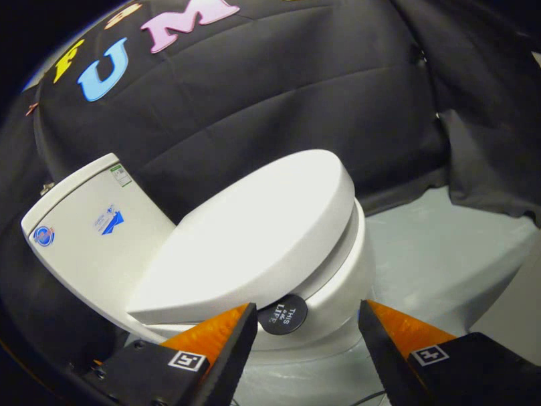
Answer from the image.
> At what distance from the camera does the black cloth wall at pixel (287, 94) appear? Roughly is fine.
0.63 meters
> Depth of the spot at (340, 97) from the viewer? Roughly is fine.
0.63 meters
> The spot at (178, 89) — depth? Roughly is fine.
0.61 meters
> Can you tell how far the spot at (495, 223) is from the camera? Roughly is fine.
0.50 meters
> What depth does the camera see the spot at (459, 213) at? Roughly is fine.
0.62 meters
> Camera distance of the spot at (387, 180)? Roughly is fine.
0.78 meters
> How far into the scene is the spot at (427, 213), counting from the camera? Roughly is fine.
0.71 meters
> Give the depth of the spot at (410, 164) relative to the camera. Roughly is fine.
0.74 meters
